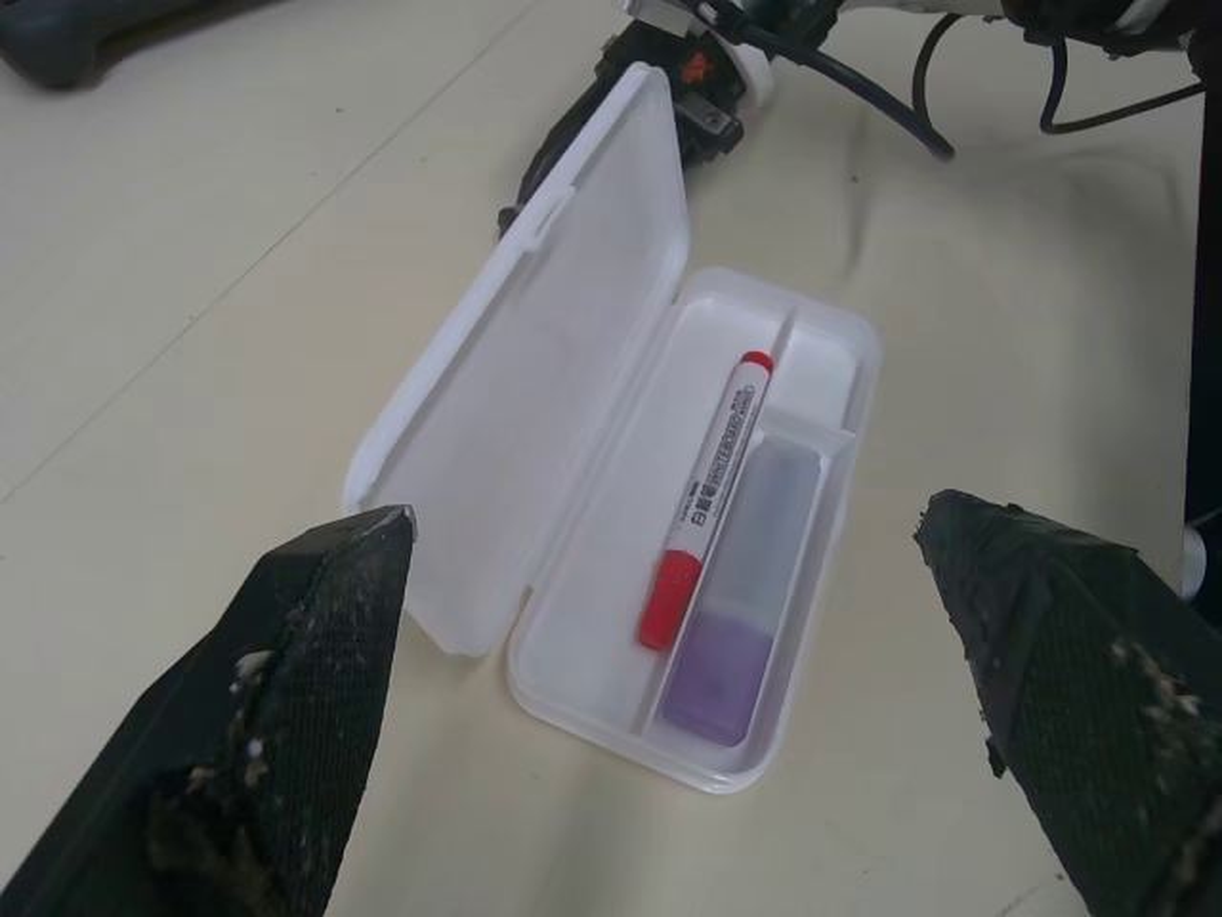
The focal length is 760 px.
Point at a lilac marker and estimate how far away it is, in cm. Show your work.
Location: (722, 654)
Edge pixels: (705, 578), (785, 602)
Apparent size = sqrt((785 - 705)^2 + (602 - 578)^2) = 84 px
Physical size ≈ 2.8 cm
Distance from the camera = focal length * physical size / apparent size = 760 * 2.8 / 84 = 25.3 cm
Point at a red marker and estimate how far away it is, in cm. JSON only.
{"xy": [722, 449], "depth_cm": 27.5}
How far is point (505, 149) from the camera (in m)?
0.371
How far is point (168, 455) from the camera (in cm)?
27.2
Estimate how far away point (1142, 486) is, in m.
0.293
